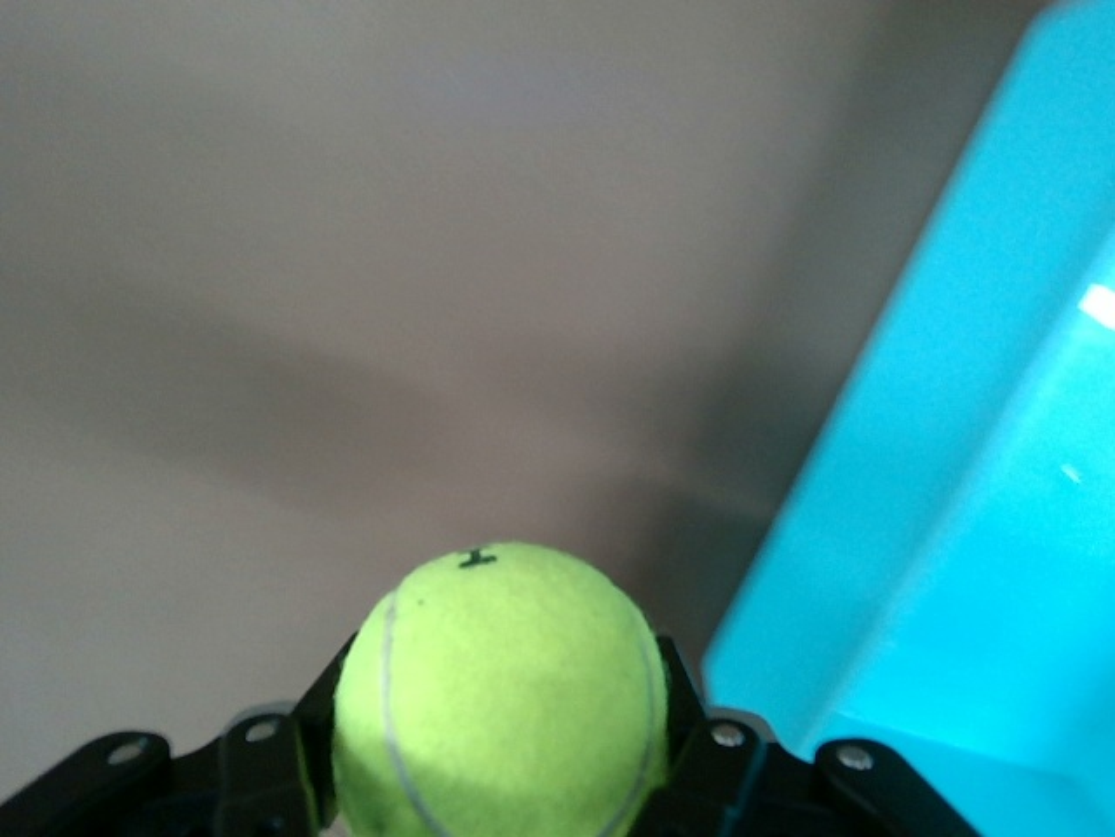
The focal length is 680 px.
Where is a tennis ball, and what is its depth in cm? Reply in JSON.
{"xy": [500, 698], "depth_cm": 10.5}
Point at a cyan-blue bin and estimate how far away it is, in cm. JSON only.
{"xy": [924, 609], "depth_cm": 32.2}
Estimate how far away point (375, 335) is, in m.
0.266
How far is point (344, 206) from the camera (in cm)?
25.0
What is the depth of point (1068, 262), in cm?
18.1
